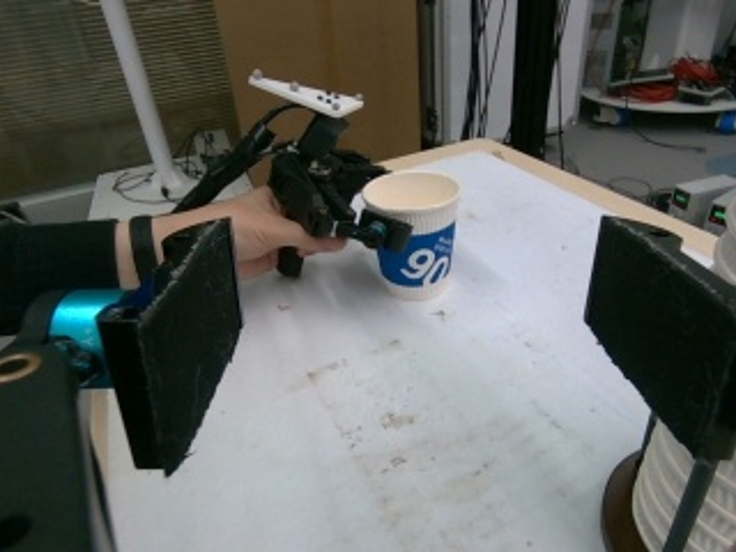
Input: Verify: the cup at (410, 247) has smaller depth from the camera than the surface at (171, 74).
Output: Yes
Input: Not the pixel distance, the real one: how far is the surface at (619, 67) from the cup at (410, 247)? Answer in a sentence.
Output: Measured in 3D, the distance from the surface at (619, 67) to the cup at (410, 247) is 128.5 inches.
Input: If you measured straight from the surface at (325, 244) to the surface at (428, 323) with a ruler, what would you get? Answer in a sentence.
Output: The distance from the surface at (325, 244) to the surface at (428, 323) is 4.2 inches.
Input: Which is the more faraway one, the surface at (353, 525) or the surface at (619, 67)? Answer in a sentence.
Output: Of the surface at (353, 525) and the surface at (619, 67), the more distant from the viewpoint is the surface at (619, 67).
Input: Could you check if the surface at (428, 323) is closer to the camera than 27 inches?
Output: Yes
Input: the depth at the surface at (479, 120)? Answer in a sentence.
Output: The distance between the lens and the surface at (479, 120) is 54.7 inches.
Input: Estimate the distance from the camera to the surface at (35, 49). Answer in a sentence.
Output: The z-distance from the camera to the surface at (35, 49) is 76.2 inches.
